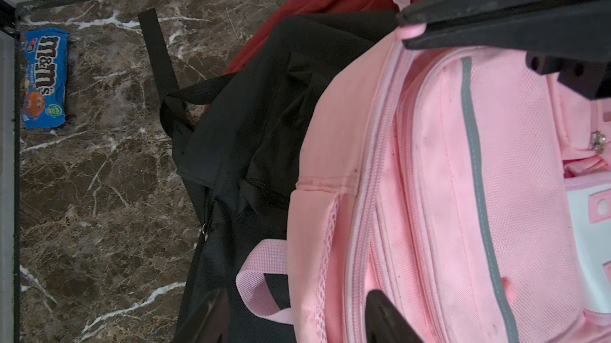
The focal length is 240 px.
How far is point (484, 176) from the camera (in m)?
0.16
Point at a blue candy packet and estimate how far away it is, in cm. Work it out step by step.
Pixel: (45, 77)
Edges: (42, 128), (46, 28)
Span in pixels = √((46 - 42)² + (128 - 28)²) = 100 px
True span ≈ 13.3 cm
Distance from the camera = focal length · true span / span in pixels = 240 · 13.3 / 100 = 31.9 cm
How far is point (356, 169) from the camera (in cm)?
11.7
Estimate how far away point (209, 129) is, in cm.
25.3
